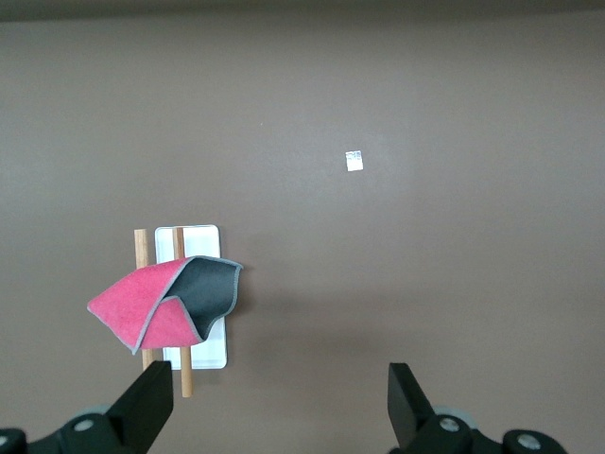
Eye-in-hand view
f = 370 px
Input: Camera distance of the tray in centimeters? Round it. Spell it out. Not visible? Then just say 'N/A'.
Output: sixty-one centimetres
Input: distance from camera to the spot at <506, 111> in centimeters? Round it. Spell it out.
Output: fifty-eight centimetres
